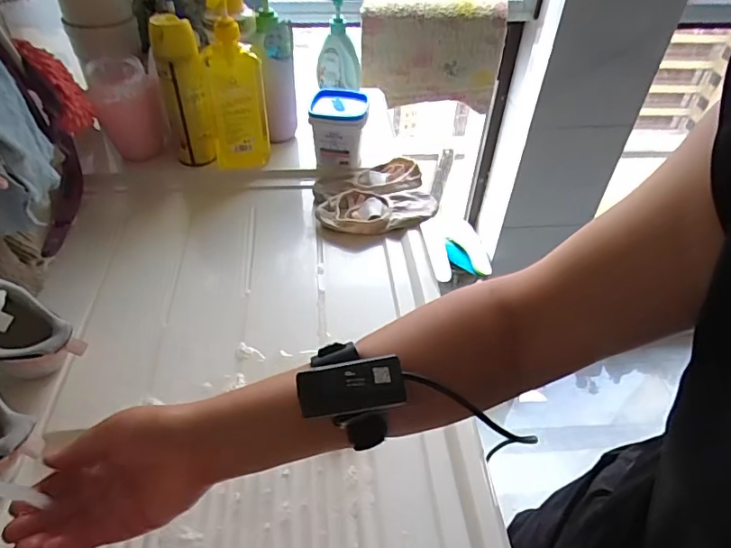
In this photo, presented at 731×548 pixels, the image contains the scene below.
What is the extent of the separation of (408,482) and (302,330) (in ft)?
0.906

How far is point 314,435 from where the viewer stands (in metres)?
0.366

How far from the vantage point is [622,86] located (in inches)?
43.84

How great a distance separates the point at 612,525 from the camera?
33.5cm

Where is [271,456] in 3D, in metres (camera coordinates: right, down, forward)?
(-0.068, 0.132, 0.363)

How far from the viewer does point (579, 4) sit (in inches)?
37.29

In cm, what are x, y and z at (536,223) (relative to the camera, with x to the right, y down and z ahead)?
(45.6, -13.4, 134.8)

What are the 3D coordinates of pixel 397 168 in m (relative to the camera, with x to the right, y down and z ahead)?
(0.051, -0.171, 0.818)

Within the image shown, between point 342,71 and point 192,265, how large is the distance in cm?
47.2

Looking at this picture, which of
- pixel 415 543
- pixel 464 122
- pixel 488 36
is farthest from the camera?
pixel 464 122

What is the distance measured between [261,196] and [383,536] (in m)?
0.544

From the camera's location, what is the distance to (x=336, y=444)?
0.373m

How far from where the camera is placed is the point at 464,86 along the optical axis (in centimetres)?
115.3

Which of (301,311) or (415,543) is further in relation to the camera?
(301,311)

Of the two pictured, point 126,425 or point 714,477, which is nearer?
point 714,477

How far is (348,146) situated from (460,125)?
0.832m

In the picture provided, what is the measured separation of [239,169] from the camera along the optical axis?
835 millimetres

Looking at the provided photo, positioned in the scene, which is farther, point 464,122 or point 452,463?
point 464,122

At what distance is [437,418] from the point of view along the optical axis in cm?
38.2

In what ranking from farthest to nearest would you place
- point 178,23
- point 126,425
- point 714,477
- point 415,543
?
1. point 178,23
2. point 415,543
3. point 126,425
4. point 714,477

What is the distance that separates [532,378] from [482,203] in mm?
1221

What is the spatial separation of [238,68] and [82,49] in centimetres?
28.2

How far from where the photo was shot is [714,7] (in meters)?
1.064
